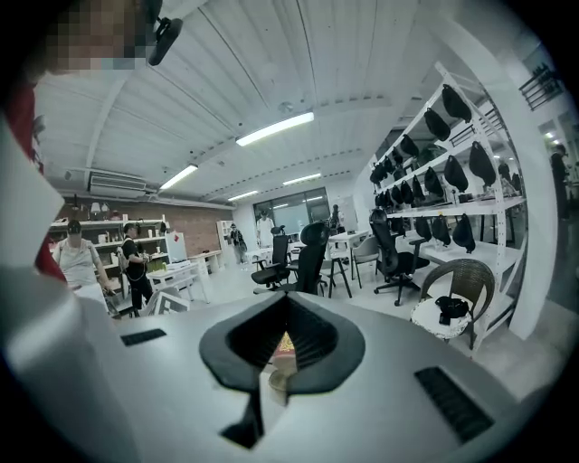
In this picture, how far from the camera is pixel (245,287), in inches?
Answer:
110.7
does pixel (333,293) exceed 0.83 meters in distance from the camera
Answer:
yes
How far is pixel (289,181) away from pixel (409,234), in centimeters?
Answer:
341.3
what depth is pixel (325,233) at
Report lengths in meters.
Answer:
1.045
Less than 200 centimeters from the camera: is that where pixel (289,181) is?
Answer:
no
